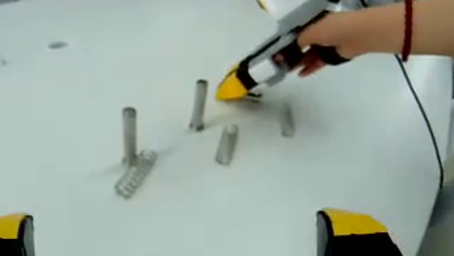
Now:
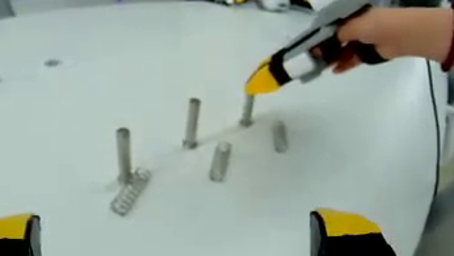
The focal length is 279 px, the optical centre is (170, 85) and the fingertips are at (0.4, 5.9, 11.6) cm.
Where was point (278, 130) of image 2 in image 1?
[285, 114]
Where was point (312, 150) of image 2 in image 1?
[318, 135]
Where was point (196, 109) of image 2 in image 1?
[203, 91]
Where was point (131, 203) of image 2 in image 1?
[136, 186]
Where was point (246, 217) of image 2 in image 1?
[252, 202]
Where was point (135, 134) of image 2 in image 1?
[142, 114]
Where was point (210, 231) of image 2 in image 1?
[216, 216]
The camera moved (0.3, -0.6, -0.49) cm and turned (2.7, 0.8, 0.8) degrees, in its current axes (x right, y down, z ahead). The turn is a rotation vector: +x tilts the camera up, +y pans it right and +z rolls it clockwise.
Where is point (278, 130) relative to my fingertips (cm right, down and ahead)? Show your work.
In image 1: (285, 114)
Lens distortion: small
Without the rotation = (285, 114) rotated by (-2.7, -0.8, -0.8) degrees = (282, 126)
Disparity in x = 282 - 278 = 4 px, too small to triangulate
Depth: about 32.4 cm
Right of the camera: about 13.4 cm
Down from the camera: about 5.6 cm
From the fingertips = (right, down, depth) - fingertips = (13.4, 5.6, 32.4) - (0.4, 5.9, 11.6) = (13.0, -0.3, 20.8) cm
Is that point where the fingertips would close? no
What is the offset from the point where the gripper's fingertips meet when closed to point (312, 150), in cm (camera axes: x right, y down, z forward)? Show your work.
In image 1: (318, 135)
Lens distortion: too large to triangulate
Depth: about 30.4 cm
Right of the camera: about 17.5 cm
Down from the camera: about 7.9 cm
From the fingertips = (right, down, depth) - fingertips = (17.5, 7.9, 30.4) - (0.4, 5.9, 11.6) = (17.1, 2.0, 18.8) cm
Is that point where the fingertips would close? no
